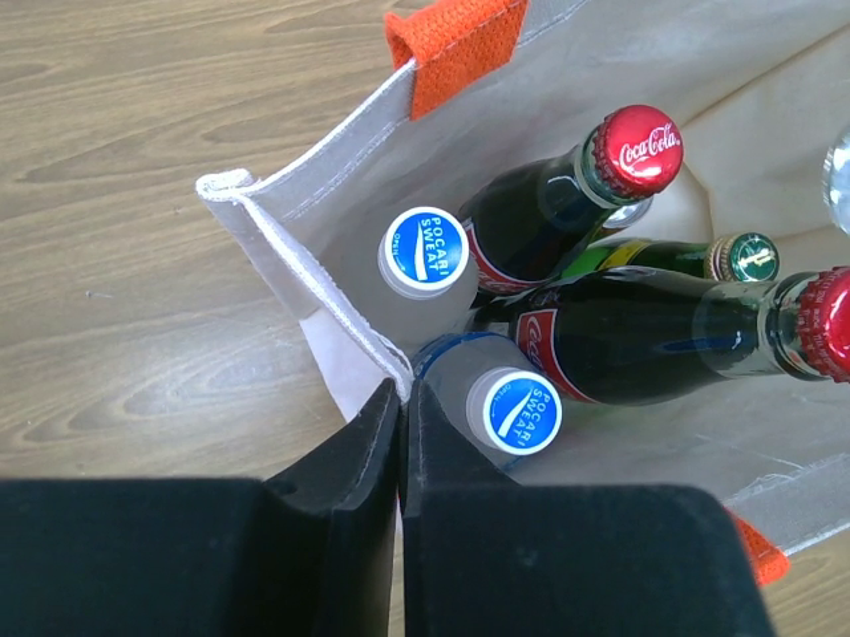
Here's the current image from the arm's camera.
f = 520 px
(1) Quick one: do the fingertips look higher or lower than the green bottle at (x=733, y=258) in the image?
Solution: Lower
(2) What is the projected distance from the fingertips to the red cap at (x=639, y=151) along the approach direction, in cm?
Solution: 5.5 cm
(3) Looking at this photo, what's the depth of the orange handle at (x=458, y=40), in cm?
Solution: 13.3 cm
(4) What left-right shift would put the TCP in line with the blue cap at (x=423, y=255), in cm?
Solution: 0.5 cm to the right
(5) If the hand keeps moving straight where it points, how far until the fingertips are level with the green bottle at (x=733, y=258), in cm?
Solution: 8.4 cm
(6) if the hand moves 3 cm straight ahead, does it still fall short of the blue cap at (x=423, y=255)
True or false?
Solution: True
